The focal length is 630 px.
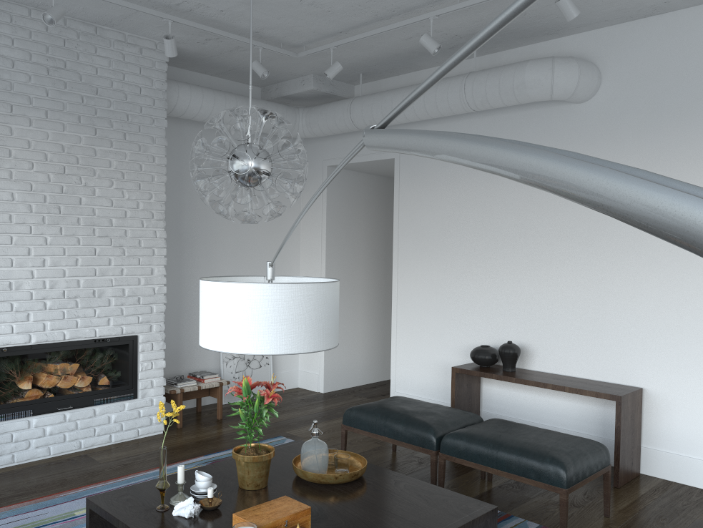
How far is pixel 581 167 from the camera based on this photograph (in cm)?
33

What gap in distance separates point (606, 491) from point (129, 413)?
139 inches

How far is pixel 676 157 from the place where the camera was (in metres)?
4.36

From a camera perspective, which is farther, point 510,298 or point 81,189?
point 510,298

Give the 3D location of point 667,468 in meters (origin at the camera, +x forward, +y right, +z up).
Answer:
(4.39, 2.18, -1.42)

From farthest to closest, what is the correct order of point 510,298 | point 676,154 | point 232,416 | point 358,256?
point 358,256 → point 232,416 → point 510,298 → point 676,154

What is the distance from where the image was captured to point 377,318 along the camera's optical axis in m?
7.43

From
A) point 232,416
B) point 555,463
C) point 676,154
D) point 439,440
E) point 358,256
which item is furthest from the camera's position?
point 358,256

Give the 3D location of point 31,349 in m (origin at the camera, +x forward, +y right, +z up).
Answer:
(4.49, -2.28, -0.61)

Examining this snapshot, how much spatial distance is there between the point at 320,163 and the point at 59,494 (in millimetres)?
4124

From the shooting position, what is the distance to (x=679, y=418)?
435cm

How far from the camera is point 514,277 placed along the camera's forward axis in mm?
5221

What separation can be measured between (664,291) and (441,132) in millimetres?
4425

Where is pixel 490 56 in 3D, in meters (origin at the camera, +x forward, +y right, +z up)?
(5.37, 1.17, 1.75)

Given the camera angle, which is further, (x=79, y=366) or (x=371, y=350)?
(x=371, y=350)

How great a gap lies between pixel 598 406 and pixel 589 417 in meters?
0.12

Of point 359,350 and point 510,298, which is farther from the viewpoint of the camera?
point 359,350

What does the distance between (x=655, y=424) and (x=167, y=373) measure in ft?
13.6

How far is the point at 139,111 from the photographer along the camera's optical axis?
5028 millimetres

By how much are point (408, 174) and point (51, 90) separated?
121 inches

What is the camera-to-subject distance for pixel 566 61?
459 centimetres

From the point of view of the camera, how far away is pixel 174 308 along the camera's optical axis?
5.97m

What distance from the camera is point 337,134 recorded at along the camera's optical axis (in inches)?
262
